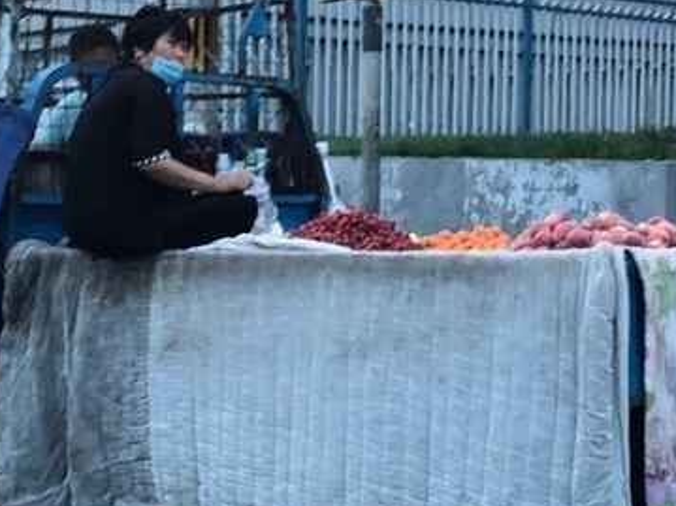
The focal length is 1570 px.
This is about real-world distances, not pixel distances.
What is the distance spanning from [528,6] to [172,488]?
32.1 ft

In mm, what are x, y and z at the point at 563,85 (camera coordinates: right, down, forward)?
(2210, -1643, 15215)

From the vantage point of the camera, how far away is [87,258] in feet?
19.4

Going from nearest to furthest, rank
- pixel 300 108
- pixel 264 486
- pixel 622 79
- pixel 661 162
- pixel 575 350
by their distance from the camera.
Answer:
1. pixel 575 350
2. pixel 264 486
3. pixel 300 108
4. pixel 661 162
5. pixel 622 79

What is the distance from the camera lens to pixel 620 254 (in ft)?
14.7

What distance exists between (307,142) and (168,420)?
2.39m

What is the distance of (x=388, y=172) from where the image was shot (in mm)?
12475

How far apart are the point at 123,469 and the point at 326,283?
1.23 meters

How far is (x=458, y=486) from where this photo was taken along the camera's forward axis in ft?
15.5

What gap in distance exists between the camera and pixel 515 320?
4.59 m

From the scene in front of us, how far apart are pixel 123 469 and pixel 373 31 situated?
8.91 feet

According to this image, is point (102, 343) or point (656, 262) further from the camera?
point (102, 343)

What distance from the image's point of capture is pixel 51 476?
6017 millimetres

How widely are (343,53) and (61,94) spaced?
28.6ft

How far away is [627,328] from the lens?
4455 millimetres

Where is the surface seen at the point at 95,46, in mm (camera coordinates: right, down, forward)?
(-1057, -907, 6968)

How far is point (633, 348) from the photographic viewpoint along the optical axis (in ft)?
14.9

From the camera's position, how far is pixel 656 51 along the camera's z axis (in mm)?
16224

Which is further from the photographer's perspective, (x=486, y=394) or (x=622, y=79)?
(x=622, y=79)

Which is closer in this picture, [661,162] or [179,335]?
[179,335]

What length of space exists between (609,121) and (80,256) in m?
10.4

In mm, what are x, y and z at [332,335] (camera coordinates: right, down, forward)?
(-16, 264, 5037)

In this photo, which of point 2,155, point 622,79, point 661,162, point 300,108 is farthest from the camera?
point 622,79
